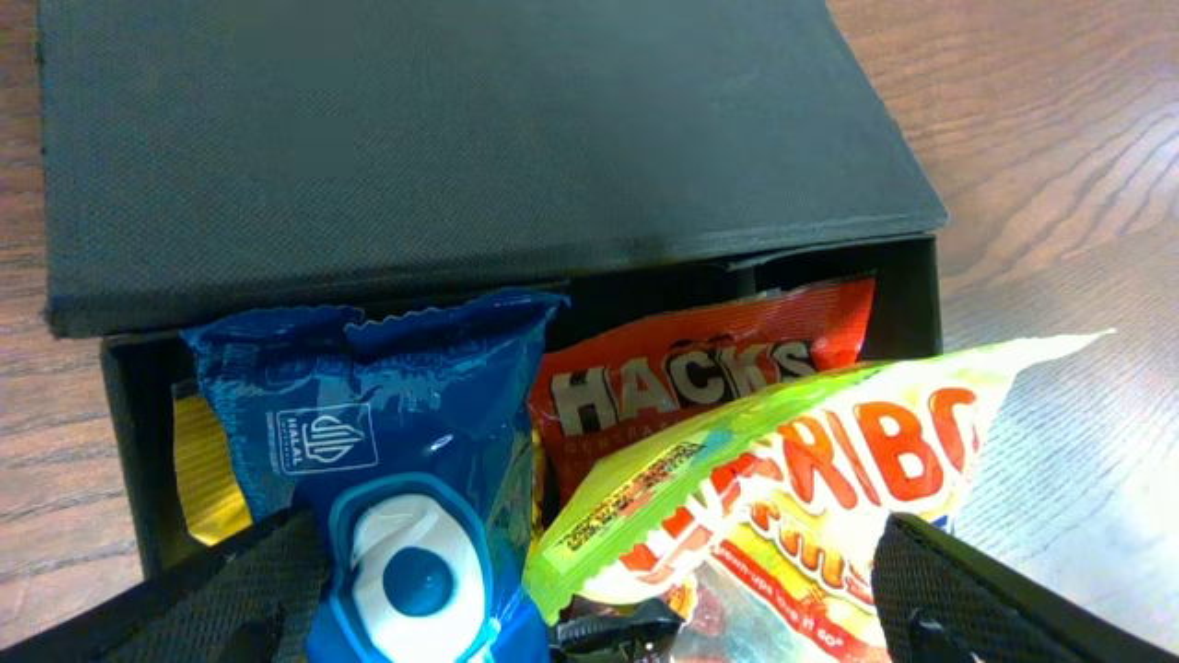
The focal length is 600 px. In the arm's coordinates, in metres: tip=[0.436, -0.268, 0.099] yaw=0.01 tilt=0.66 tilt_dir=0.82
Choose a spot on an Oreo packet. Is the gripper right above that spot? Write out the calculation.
Oreo packet: pixel (398, 498)
Spot straight below the gripper: (557, 523)
Gap right in the image ≈ -0.028 m
Gap up in the image ≈ 0.008 m
Image right, in the arm's axes = (cos(yaw), sin(yaw)) = (cos(0.01), sin(0.01)) = (1.000, 0.010)
Image up, in the arm's axes = (-sin(yaw), cos(yaw)) = (-0.010, 1.000)
Move = gap right × image right + gap up × image up = -0.028 × (1.000, 0.010) + 0.008 × (-0.010, 1.000) = (-0.028, 0.008) m
Goal = tip + move = (0.436, -0.268) + (-0.028, 0.008) = (0.408, -0.260) m
Distance to move = √((-0.028)² + 0.008²) = 0.029 m
Lined up (within 0.02 m)? 0.029 ≥ 0.02, so no
